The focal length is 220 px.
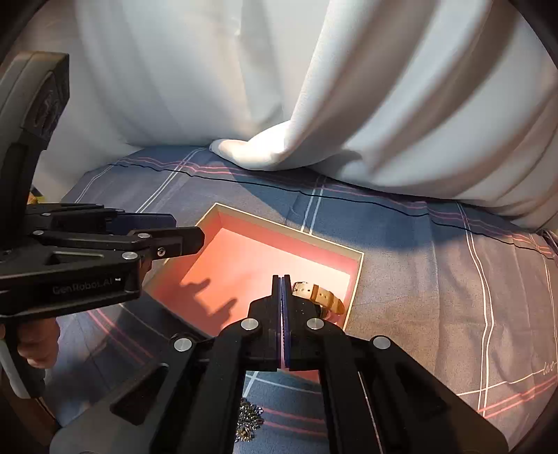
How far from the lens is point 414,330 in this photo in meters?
0.192

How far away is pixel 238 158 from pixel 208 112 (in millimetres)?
144

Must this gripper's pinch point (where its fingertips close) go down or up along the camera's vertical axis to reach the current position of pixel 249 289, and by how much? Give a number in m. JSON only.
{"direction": "down", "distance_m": 0.039}

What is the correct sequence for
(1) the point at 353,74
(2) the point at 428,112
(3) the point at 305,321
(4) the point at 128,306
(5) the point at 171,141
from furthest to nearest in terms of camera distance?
(5) the point at 171,141, (4) the point at 128,306, (2) the point at 428,112, (1) the point at 353,74, (3) the point at 305,321

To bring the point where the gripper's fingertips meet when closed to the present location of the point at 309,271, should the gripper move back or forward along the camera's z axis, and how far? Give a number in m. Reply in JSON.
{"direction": "forward", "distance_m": 0.135}

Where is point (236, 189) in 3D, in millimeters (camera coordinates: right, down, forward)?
(-74, -64, 371)

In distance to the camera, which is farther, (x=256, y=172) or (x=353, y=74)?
(x=256, y=172)

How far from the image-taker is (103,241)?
73mm

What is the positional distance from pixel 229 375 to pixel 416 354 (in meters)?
0.231

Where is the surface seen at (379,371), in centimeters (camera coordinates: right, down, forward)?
(3.4, 4.9, 5.4)

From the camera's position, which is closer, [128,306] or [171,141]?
[128,306]

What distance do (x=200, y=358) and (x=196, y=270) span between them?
0.215m

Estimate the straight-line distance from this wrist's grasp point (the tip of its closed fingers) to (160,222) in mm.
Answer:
103

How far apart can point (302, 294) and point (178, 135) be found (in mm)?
471

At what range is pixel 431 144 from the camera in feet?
0.677

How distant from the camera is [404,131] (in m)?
0.194

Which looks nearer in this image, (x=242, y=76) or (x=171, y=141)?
(x=242, y=76)

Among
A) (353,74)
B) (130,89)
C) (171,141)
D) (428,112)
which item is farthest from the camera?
(171,141)

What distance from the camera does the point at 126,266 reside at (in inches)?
2.57

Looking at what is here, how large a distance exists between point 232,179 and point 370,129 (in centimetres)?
26.3

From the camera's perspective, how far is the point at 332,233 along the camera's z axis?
11.82 inches

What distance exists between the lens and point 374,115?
0.651ft

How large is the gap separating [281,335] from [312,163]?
29.4cm

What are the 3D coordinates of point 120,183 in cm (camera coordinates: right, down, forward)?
(-39.2, -10.5, 42.0)

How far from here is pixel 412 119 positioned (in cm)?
17.6

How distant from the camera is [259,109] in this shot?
359mm

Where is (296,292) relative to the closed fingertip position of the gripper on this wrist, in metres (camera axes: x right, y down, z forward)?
(0.016, 0.024, 0.060)
